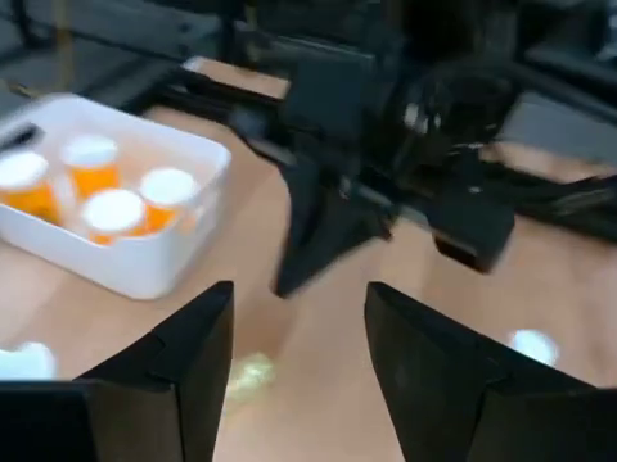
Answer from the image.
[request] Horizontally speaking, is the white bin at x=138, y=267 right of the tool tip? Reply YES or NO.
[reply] NO
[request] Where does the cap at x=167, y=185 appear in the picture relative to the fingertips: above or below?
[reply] above
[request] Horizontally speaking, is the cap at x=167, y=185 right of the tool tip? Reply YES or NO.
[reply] NO
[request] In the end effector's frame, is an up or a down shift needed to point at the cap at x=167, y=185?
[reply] down
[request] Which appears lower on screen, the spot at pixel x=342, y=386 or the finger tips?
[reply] the spot at pixel x=342, y=386
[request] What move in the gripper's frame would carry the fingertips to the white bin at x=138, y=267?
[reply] left 0.101m, then down 0.072m, then forward 0.183m
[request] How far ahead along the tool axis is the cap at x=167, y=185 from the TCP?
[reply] 0.235m
